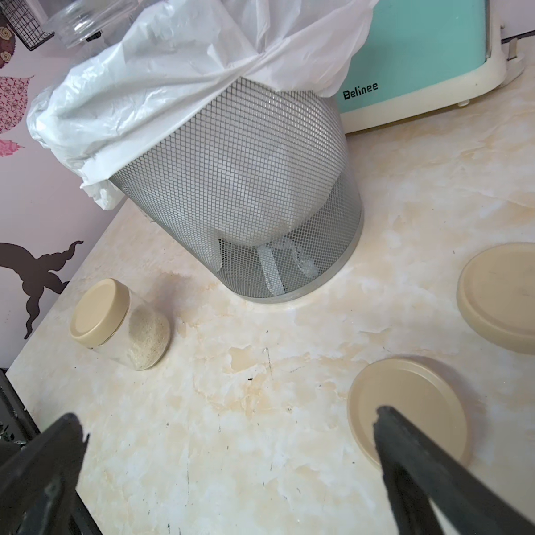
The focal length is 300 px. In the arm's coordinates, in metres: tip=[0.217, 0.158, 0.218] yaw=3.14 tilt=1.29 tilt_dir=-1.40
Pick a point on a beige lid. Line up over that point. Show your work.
Beige lid: pixel (529, 292)
Spot straight below the gripper: (376, 514)
Error right in the image ≈ 0.157 m
Error up in the image ≈ 0.114 m
Image right, in the arm's axes = (cos(yaw), sin(yaw)) = (cos(3.14), sin(3.14)) = (-1.000, 0.002)
Image up, in the arm's axes = (-sin(yaw), cos(yaw)) = (-0.002, -1.000)
Move = error right × image right + error up × image up = 0.157 × (-1.000, 0.002) + 0.114 × (-0.002, -1.000) = (-0.157, -0.114) m
Goal = tip + move = (0.217, 0.158) + (-0.157, -0.114) = (0.060, 0.044) m
Length of the move = √((-0.157)² + (-0.114)²) = 0.194 m
Lined up already (within 0.02 m)? 0.194 ≥ 0.02, so no
